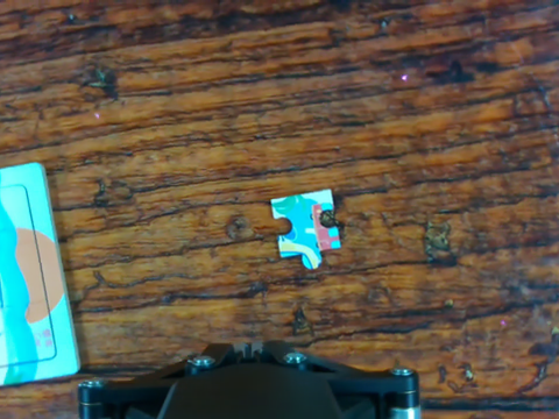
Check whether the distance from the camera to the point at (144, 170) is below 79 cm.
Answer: yes
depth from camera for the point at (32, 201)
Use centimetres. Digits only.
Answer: 35.4
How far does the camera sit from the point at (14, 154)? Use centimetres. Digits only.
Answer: 35.8
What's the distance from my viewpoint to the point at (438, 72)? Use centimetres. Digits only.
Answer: 35.6
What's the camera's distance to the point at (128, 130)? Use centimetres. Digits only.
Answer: 35.8
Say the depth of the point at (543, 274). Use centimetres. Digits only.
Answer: 36.0
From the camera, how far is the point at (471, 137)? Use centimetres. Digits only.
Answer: 35.8
